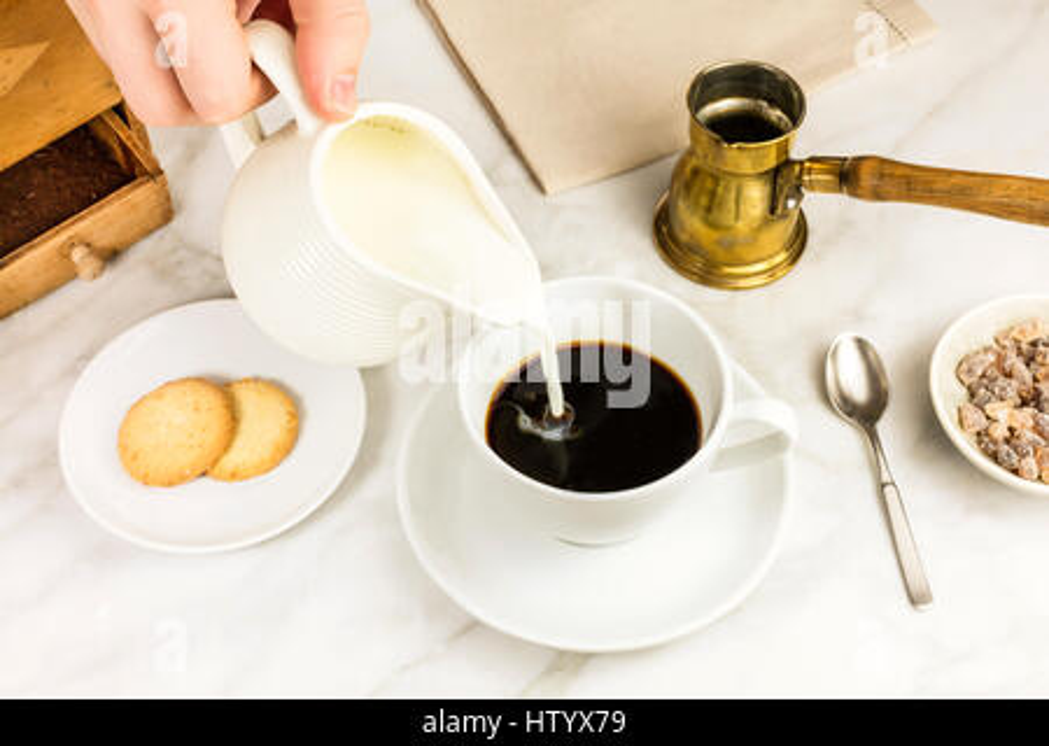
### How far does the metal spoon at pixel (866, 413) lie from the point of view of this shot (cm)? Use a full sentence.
The range from the camera to the metal spoon at pixel (866, 413) is 62.4 centimeters.

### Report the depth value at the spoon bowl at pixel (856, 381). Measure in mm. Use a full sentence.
The camera sees the spoon bowl at pixel (856, 381) at a depth of 633 millimeters.

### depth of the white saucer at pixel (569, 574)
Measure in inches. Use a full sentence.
The estimated depth of the white saucer at pixel (569, 574) from the camera is 22.7 inches.

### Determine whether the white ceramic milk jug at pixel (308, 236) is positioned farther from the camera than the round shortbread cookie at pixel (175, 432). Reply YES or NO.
NO

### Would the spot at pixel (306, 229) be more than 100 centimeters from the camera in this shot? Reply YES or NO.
NO

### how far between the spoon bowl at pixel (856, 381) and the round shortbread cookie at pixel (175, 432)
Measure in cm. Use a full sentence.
A straight line from the spoon bowl at pixel (856, 381) to the round shortbread cookie at pixel (175, 432) would be 27.3 centimeters long.

